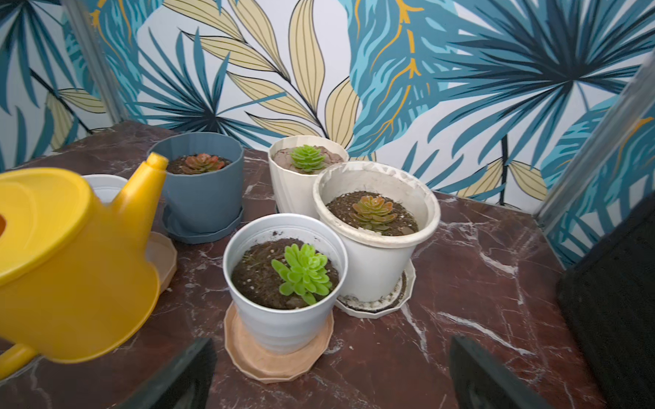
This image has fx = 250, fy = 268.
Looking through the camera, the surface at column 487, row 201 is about 64 centimetres away.
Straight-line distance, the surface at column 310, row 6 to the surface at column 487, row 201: 60 centimetres.
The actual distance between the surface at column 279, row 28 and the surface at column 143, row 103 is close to 46 centimetres.
